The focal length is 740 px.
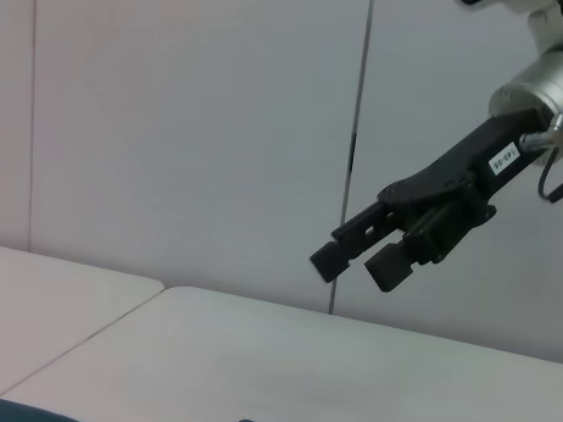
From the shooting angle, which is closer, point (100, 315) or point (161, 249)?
point (100, 315)

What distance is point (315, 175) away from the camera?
2.673ft

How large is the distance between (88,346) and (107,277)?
0.195m

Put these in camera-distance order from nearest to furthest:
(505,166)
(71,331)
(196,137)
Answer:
(505,166) < (71,331) < (196,137)

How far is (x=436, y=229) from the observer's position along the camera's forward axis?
434 mm

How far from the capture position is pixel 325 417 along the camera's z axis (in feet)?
1.963

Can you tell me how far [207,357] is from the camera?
2.259ft

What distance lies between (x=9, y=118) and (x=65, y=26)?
0.443 ft

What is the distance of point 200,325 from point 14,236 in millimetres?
316

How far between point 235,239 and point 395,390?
283 mm

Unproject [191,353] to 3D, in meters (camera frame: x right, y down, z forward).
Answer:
(-0.083, 0.133, 0.694)

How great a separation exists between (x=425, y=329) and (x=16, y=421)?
443 millimetres

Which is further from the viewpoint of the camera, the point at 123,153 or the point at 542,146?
the point at 123,153

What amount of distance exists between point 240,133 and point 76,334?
27.8cm

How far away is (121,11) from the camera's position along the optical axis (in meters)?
0.840

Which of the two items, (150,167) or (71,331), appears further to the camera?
(150,167)

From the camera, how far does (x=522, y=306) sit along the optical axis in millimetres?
780

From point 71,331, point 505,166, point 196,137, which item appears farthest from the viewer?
point 196,137

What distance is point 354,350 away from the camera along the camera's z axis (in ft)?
2.421

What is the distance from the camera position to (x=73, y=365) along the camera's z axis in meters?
0.648

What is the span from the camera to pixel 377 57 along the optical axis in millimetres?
771

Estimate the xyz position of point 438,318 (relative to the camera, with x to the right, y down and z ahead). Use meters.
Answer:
(0.172, 0.118, 0.807)

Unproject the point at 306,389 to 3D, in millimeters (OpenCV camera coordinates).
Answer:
(22, 156, 644)
